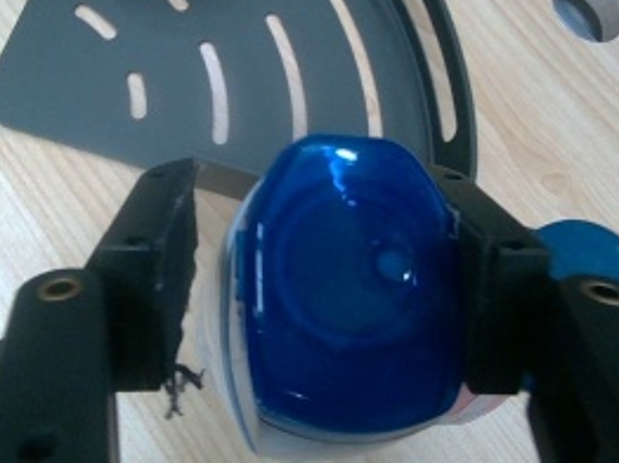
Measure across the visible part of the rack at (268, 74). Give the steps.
True span ~ 21.5 cm
Edge pixels: (11, 28), (458, 38)
Apparent span = sqrt((458 - 11)**2 + (38 - 28)**2) = 447 px
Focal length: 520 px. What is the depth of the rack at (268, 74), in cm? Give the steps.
Depth = focal length * true span / apparent span = 520 * 21.5 / 447 = 25.0 cm
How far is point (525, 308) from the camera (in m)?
0.08
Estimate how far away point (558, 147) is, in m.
0.28
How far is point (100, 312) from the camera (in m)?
0.07
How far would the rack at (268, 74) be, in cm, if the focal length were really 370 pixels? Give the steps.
Depth = focal length * true span / apparent span = 370 * 21.5 / 447 = 17.8 cm
